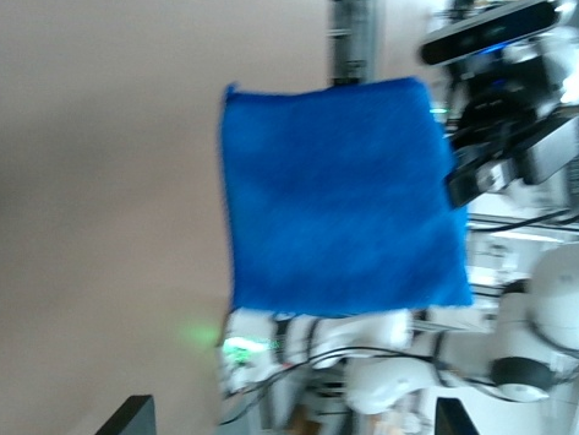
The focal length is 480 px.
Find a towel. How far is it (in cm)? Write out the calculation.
Position in the image: (344, 224)
Opposite edges: (338, 87), (351, 314)
Apparent size = sqrt((351 - 338)**2 + (314 - 87)**2) = 227 px
True size ~ 18.0 cm
Depth = focal length * true size / apparent size = 480 * 18.0 / 227 = 38.1 cm
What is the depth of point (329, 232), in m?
0.378
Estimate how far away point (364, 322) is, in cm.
99.9
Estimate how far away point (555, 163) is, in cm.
42.2
